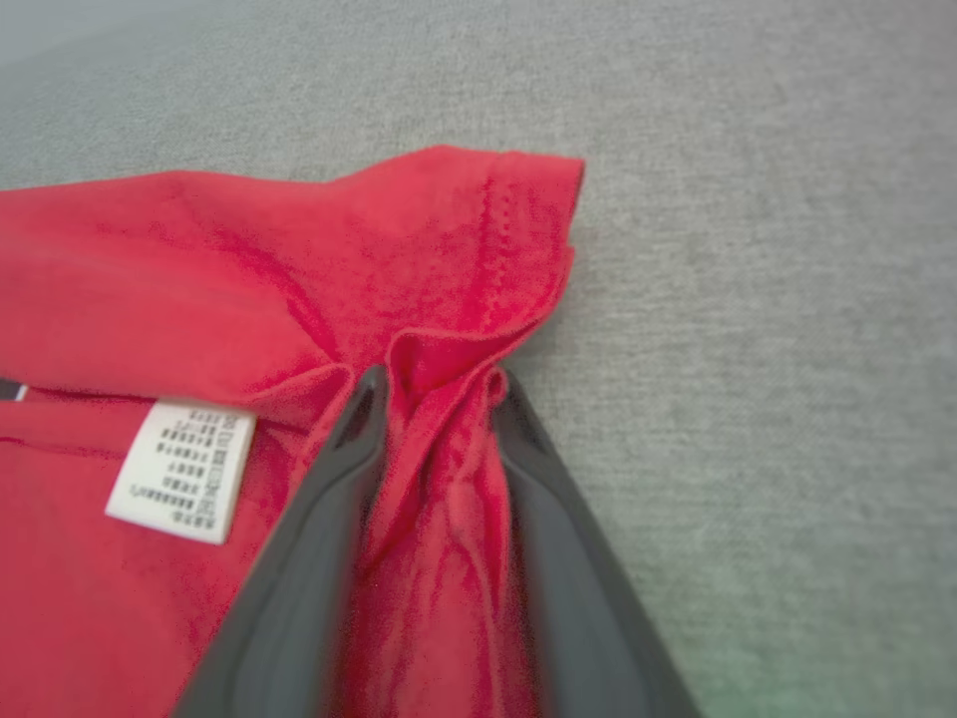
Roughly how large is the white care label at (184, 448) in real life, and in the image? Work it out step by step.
Physical span ~ 2.4 cm
Edge pixels: (164, 531), (196, 402)
Span in pixels = sqrt((196 - 164)**2 + (531 - 402)**2) = 133 px
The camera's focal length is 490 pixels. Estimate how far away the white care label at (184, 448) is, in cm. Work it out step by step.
Distance = focal length * physical span / span in pixels = 490 * 2.4 / 133 = 8.8 cm
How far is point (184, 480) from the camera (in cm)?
8.9
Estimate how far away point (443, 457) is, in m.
0.08
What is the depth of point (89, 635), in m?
0.08
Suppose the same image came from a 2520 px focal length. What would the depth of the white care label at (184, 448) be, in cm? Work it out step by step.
Distance = focal length * physical span / span in pixels = 2520 * 2.4 / 133 = 45.5 cm
